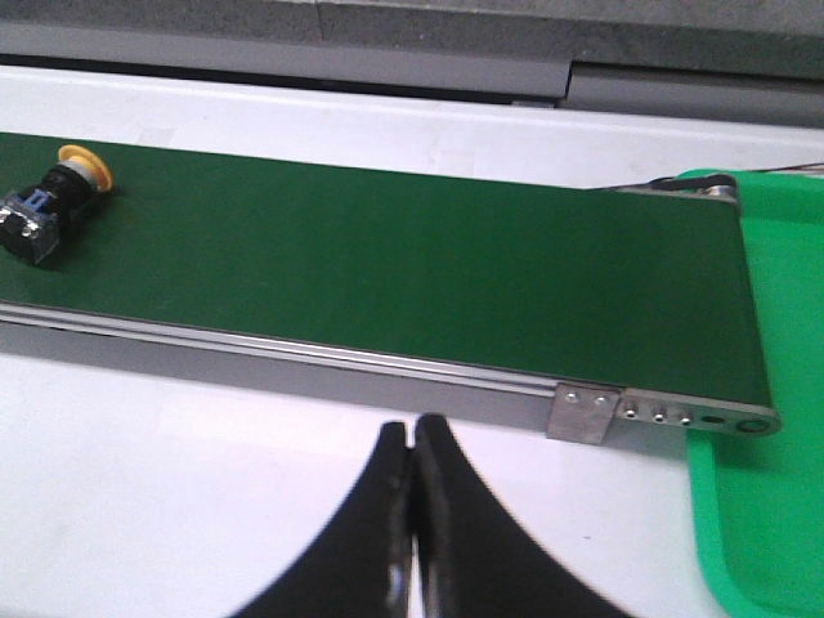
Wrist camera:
Operator: Aligning with the green tray at 760,541. Lateral correction? Vertical correction?
Robot: right by 0.186 m, then down by 0.173 m
Operator: How much reach is still needed along the approach axis to get level with the green tray at 760,541?
Robot: about 0.172 m
